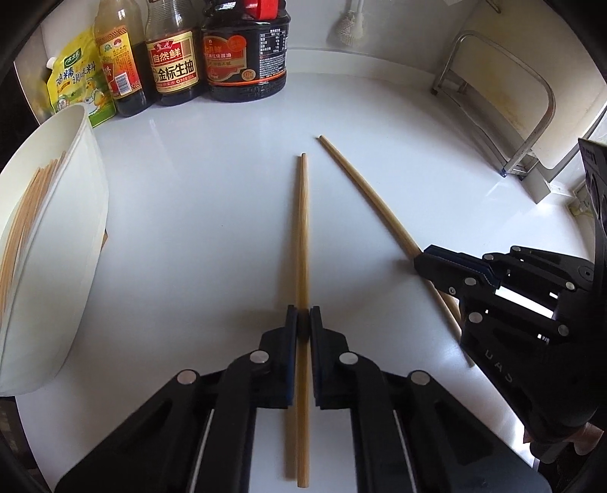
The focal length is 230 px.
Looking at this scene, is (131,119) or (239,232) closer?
(239,232)

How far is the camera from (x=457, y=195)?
191 mm

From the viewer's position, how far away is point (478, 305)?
0.295 ft

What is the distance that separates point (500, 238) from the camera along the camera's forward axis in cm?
17.7

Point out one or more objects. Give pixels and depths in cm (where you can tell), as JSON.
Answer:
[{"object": "yellow-green pouch", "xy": [75, 83]}, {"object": "metal rack", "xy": [531, 124]}, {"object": "white counter", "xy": [212, 236], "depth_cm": 14.8}, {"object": "white bowl", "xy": [67, 266]}]

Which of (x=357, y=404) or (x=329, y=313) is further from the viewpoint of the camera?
(x=329, y=313)

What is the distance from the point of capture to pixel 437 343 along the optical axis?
0.429 feet

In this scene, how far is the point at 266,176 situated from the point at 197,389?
15.3 cm

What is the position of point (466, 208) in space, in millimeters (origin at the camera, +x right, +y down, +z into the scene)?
(161, -45, 186)

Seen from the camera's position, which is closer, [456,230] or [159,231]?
[159,231]

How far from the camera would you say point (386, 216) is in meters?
0.17

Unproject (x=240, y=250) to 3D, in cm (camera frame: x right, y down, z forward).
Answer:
(-4.0, -0.2, 14.6)

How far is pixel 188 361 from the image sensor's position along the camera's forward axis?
0.11 m

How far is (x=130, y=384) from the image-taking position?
0.10 meters

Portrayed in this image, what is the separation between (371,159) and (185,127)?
7.61 inches

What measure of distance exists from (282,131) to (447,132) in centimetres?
23.2

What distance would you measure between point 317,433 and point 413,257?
0.437 feet

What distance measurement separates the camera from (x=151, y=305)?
12.4 centimetres
